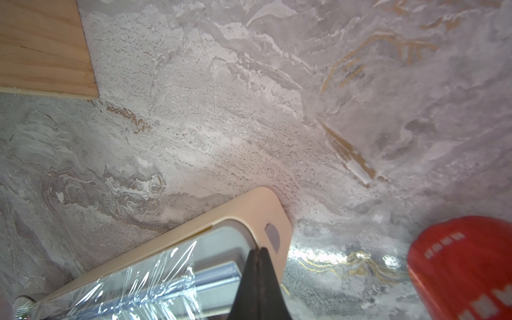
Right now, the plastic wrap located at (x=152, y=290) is 0.086 meters from the gripper tips.
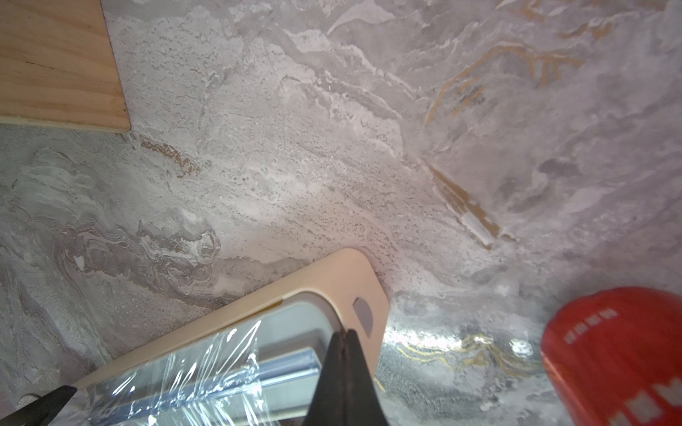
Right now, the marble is 0.109 meters from the gripper tips.
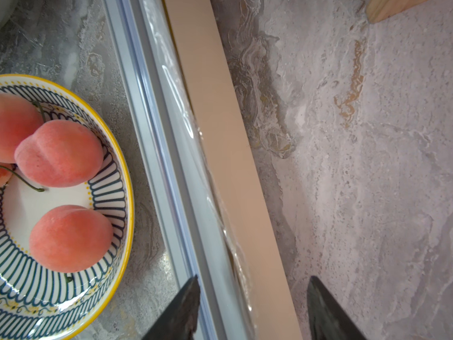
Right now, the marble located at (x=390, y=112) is 0.173 meters from the gripper tips.
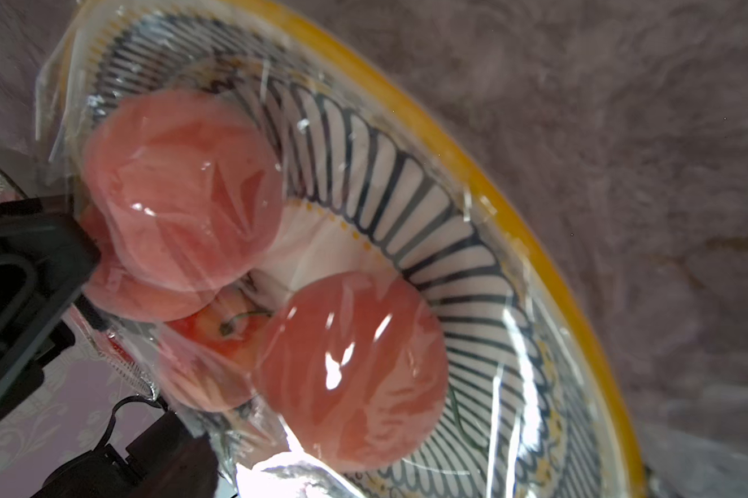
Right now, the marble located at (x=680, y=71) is 0.095 meters from the gripper tips.
